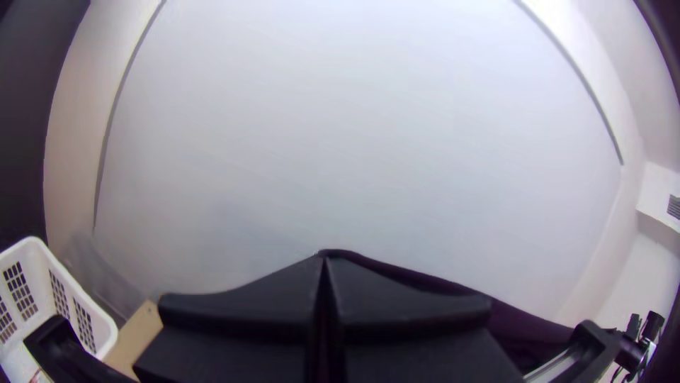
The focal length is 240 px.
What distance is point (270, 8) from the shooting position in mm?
430

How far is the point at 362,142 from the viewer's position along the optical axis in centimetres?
48.6

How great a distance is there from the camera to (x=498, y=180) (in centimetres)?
48.7

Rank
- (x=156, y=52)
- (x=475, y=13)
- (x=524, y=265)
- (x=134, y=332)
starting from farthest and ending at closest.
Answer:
1. (x=524, y=265)
2. (x=156, y=52)
3. (x=475, y=13)
4. (x=134, y=332)

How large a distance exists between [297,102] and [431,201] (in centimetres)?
35.9

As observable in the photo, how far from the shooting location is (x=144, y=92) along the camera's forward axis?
0.48 m

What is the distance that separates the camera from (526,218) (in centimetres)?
50.3

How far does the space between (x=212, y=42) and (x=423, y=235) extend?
0.67 metres

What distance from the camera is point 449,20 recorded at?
16.17 inches

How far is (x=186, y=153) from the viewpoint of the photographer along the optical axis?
0.51 metres

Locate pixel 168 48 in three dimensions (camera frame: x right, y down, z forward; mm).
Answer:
(-401, -383, 455)

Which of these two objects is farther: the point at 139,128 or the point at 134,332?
the point at 139,128

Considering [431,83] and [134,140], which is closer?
[431,83]

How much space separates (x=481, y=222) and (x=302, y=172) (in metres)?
0.45

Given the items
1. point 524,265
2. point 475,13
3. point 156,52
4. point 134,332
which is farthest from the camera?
point 524,265

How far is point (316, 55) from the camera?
0.45 metres

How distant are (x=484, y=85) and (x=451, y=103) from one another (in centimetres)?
11.4

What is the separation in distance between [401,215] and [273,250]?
0.30m

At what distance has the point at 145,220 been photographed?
55.2cm

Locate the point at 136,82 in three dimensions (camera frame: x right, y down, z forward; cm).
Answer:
(-51.8, -31.5, 47.6)

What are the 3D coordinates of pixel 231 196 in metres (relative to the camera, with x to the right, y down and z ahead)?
(-0.205, 0.001, 0.524)

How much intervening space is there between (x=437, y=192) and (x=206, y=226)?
1.784 feet
